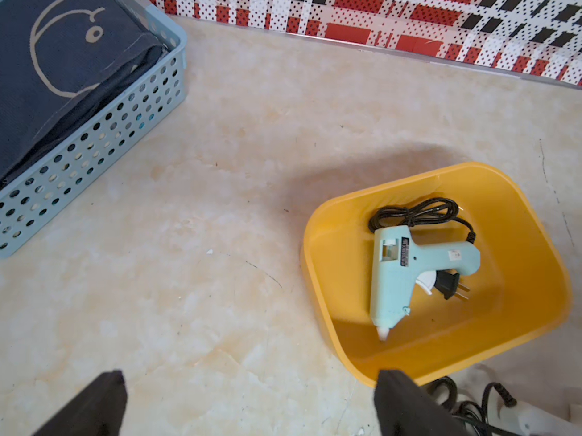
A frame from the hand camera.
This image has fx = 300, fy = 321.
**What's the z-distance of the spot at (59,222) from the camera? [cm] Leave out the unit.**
29.3

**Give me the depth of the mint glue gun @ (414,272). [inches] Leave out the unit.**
12.9

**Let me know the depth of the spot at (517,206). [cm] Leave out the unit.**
35.1

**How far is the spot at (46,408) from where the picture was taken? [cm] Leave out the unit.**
24.4

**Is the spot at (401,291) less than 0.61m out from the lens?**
Yes

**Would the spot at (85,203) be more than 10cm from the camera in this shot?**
Yes

